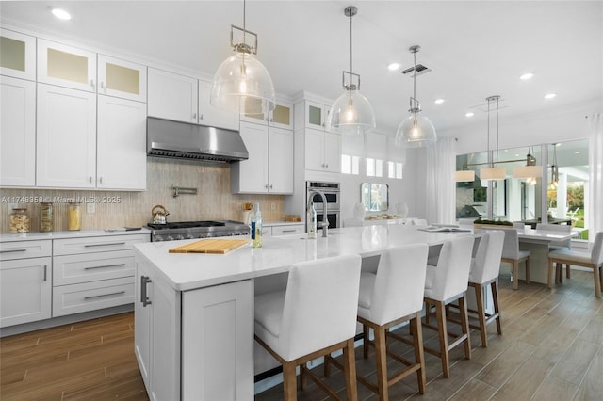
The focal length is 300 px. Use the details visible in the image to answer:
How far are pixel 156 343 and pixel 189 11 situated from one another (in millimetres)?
2616

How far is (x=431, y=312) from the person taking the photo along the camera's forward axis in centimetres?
303

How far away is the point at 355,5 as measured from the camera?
2.50 m

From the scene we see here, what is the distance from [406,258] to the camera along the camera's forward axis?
5.44 feet

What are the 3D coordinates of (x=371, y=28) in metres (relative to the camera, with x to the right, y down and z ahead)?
(0.66, -1.62, 2.83)

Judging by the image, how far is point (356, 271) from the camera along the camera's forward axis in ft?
4.62

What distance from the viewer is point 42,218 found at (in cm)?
306

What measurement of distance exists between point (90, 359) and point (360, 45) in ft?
12.1

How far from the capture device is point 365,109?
2.58 meters

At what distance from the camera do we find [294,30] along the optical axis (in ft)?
9.45

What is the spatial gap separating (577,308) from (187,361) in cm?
420

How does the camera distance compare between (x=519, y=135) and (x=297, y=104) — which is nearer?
(x=297, y=104)

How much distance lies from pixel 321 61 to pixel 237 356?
128 inches

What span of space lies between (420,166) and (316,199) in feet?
12.7

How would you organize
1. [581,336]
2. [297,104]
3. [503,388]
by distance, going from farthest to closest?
1. [297,104]
2. [581,336]
3. [503,388]

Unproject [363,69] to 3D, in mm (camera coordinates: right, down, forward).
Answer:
(766, -1631, 3723)

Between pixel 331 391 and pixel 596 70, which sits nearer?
pixel 331 391

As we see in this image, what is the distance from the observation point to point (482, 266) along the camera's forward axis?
7.99ft

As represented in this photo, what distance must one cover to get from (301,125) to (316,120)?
0.28 metres

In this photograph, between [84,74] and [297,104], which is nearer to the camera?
[84,74]

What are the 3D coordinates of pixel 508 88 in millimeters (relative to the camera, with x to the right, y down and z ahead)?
(3033, -1637, 4398)

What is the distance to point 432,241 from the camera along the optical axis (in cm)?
227

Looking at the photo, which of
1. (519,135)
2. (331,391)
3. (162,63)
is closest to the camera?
(331,391)
